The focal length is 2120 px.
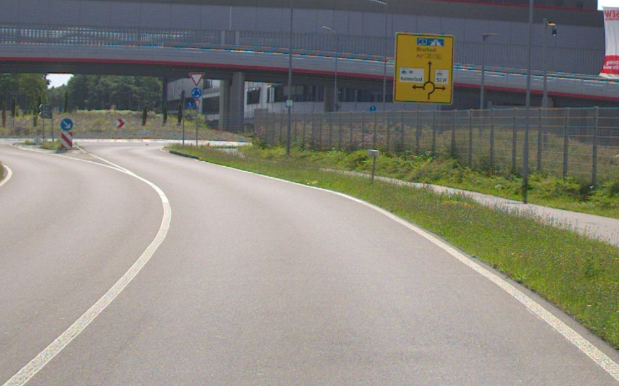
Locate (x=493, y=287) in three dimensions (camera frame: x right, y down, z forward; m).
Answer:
(1.68, 0.86, 19.32)

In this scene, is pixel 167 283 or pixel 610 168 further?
pixel 610 168

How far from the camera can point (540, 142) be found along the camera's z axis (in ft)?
171

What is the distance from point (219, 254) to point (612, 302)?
7.67m

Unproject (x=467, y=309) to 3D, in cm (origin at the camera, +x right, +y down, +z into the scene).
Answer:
(128, 94, 1719)

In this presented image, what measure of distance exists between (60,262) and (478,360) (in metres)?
10.2

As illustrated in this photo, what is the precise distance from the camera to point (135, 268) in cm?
2177

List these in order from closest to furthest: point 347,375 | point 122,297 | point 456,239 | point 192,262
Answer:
point 347,375, point 122,297, point 192,262, point 456,239

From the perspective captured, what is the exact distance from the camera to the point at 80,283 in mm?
19963

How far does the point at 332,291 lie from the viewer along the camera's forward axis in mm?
19007

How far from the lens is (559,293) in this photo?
1868cm

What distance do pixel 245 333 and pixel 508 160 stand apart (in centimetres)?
4040

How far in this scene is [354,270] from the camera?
2154cm

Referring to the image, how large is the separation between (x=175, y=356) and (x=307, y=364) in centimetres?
97

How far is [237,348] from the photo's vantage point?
14302 mm

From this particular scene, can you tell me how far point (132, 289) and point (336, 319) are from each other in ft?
11.0

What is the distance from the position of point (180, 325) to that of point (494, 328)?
2.32 metres

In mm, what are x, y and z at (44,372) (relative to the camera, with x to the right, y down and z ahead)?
(-1611, 1082, 13008)

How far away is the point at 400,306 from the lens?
57.7 ft

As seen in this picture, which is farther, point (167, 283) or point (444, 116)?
point (444, 116)

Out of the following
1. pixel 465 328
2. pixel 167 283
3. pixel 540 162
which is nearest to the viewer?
pixel 465 328

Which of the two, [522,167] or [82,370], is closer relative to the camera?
[82,370]

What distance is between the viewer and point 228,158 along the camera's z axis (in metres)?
78.3
